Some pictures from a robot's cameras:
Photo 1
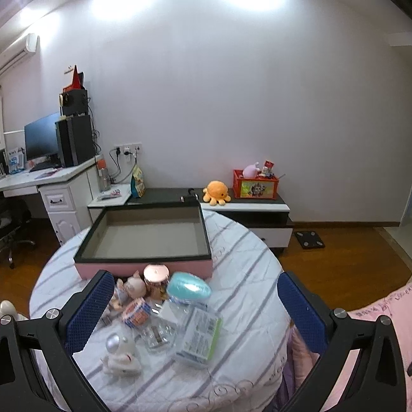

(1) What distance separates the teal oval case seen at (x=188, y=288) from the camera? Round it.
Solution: 11 inches
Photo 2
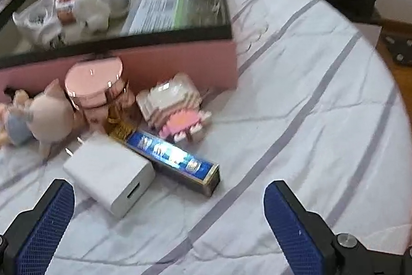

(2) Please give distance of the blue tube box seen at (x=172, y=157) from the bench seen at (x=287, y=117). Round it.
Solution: 4 inches
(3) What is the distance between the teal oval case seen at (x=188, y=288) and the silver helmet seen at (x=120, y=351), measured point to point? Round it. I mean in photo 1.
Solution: 6 inches
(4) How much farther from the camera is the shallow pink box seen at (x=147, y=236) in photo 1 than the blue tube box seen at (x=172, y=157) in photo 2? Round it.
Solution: 13 inches
